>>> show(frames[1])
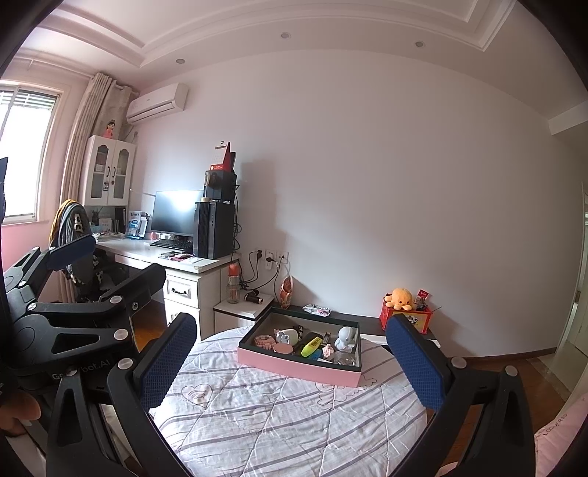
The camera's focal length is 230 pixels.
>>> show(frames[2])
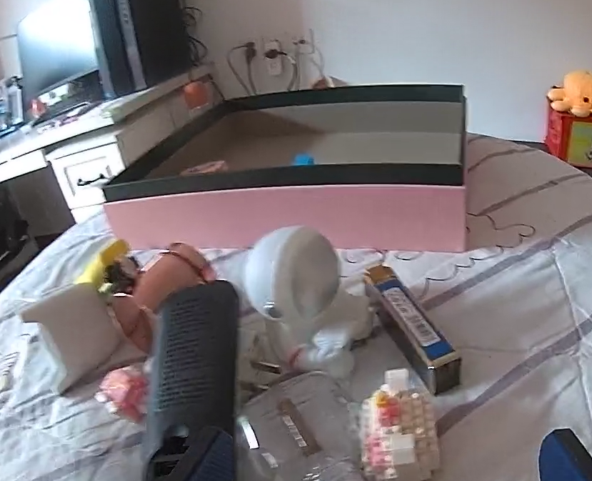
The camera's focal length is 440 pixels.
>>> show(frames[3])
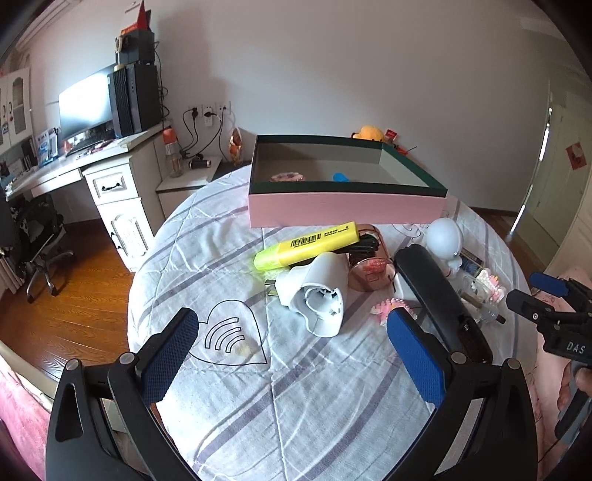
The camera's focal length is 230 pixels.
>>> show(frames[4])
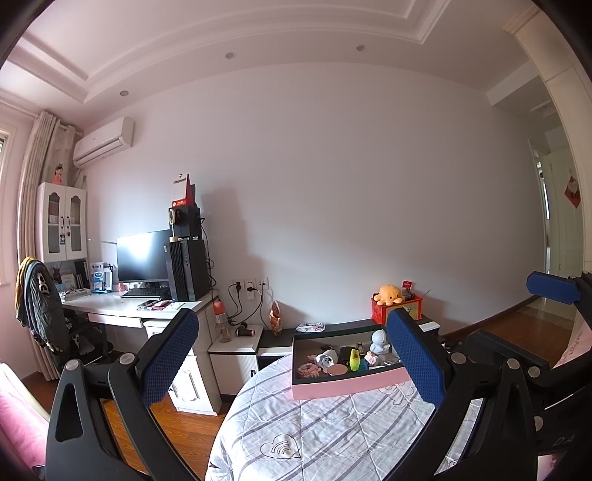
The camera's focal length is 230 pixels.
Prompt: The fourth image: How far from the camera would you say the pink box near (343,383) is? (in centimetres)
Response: 41.0 centimeters.

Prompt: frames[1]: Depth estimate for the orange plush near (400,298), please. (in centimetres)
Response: 130.1 centimeters.

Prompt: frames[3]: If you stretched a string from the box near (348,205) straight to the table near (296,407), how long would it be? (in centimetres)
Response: 22.5 centimeters.

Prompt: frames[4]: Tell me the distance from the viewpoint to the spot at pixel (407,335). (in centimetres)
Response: 8.9 centimeters.

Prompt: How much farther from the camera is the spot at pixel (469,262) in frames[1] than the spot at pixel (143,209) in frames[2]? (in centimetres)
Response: 99.3 centimeters.

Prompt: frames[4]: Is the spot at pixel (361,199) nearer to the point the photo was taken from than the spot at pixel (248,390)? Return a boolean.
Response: False

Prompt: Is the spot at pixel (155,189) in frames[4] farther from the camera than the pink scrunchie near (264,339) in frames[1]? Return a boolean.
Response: True

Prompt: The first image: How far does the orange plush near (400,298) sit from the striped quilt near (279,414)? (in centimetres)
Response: 120.6 centimeters.

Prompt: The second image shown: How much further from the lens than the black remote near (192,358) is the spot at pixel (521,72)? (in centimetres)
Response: 97.9 centimeters.

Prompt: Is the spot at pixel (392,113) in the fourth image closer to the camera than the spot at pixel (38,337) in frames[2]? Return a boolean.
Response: False

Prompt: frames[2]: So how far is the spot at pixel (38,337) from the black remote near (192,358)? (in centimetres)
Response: 17.4 centimeters.

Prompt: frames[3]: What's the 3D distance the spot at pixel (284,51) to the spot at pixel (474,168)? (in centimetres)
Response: 187.0 centimeters.

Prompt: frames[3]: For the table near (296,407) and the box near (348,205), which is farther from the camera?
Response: The box.

